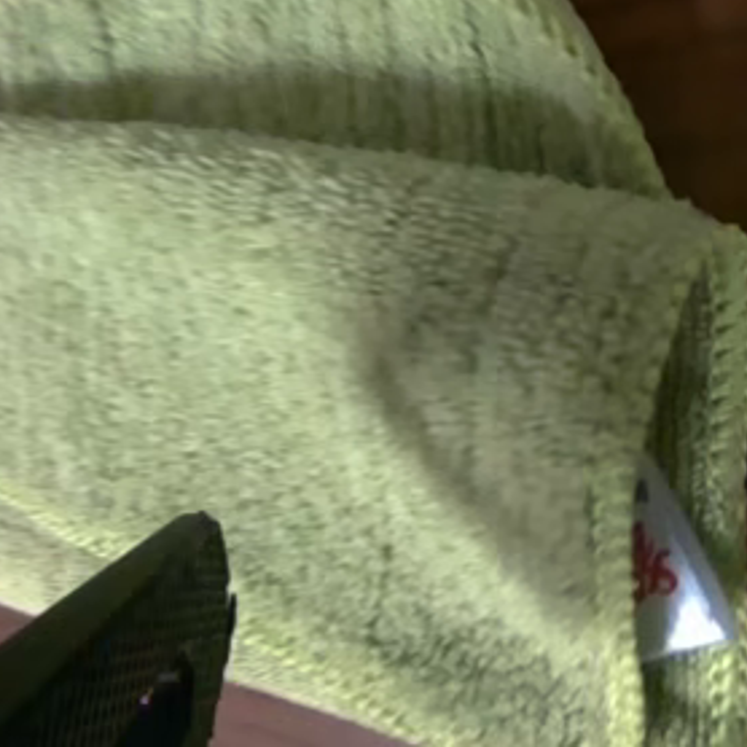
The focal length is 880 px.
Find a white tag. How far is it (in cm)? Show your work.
Position in the image: (686, 622)
Edge pixels: (659, 471), (688, 649)
Span in pixels = √((688 - 659)² + (649 - 471)²) = 180 px
Actual span ≈ 2.2 cm
Depth = focal length · actual span / span in pixels = 880 · 2.2 / 180 = 10.8 cm
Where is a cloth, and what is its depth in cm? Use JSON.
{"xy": [218, 240], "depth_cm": 12.2}
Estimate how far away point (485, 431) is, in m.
0.102
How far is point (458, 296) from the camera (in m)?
0.103
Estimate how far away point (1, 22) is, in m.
0.162
